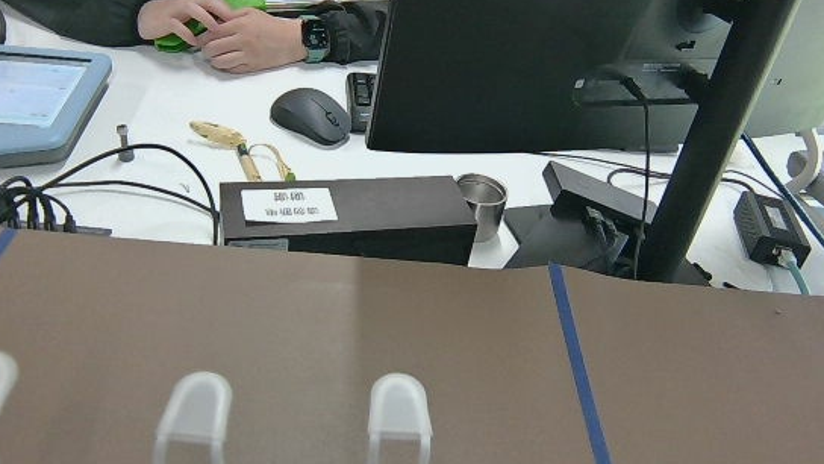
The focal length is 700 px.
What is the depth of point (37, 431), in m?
0.374
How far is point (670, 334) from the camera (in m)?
0.509
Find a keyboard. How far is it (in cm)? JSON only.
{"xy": [359, 84], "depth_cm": 94.0}
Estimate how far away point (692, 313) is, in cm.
53.3
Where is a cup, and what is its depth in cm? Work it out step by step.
Pixel: (483, 193)
Opposite edges: (478, 175), (496, 234)
Apparent size = √((496 − 478)² + (234 − 175)²) = 62 px
True size ≈ 6.5 cm
Depth = focal length × true size / apparent size = 700 × 6.5 / 62 = 73.4 cm
